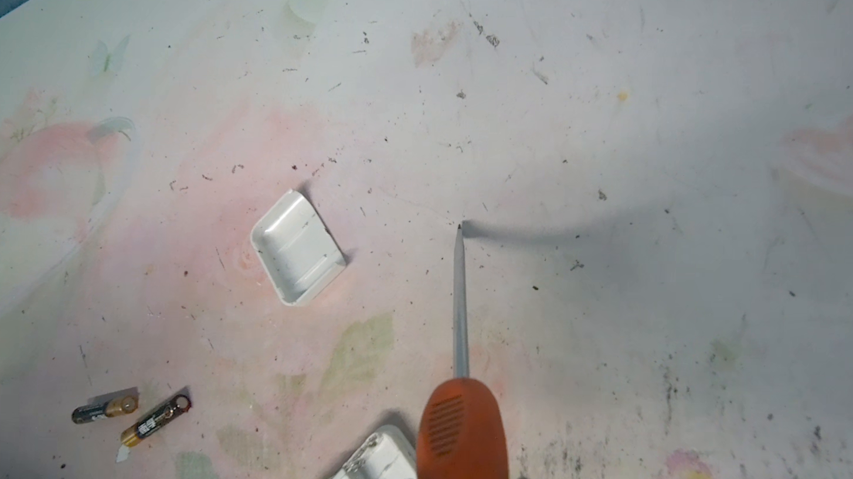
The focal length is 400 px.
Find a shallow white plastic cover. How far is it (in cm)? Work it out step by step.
Pixel: (296, 247)
Opposite edges: (264, 268), (326, 229)
Span in pixels = √((326 − 264)² + (268 − 229)²) = 73 px
True span ≈ 4.0 cm
Depth = focal length × true span ÷ span in pixels = 400 × 4.0 ÷ 73 = 21.9 cm
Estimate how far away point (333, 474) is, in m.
0.20
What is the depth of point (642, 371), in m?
0.16
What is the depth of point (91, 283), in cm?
27.8
